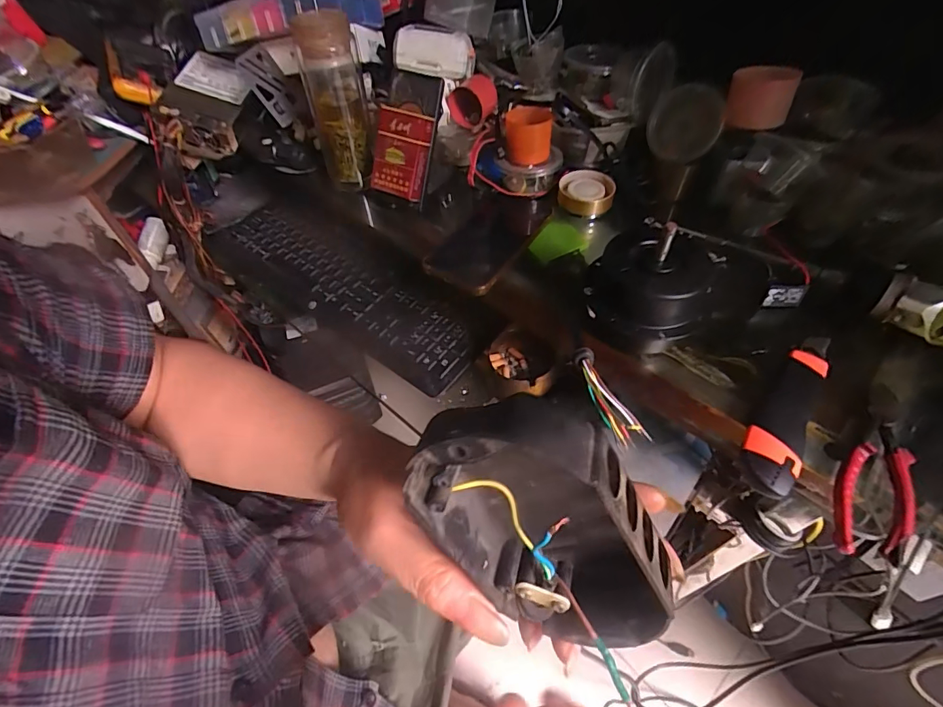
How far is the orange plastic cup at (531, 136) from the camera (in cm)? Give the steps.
Edges: (528, 105), (528, 167)
Actual size ~ 7.1 cm
Size in the image = 167 - 105 = 62 px
Focal length ~ 470 px
Distance = focal length * actual size / size in the image = 470 * 7.1 / 62 = 53.8 cm
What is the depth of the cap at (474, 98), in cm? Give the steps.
Edges: (493, 81), (454, 121)
Actual size ~ 6.4 cm
Size in the image = sqrt((493 - 454)**2 + (121 - 81)**2) = 56 px
Distance = focal length * actual size / size in the image = 470 * 6.4 / 56 = 53.7 cm
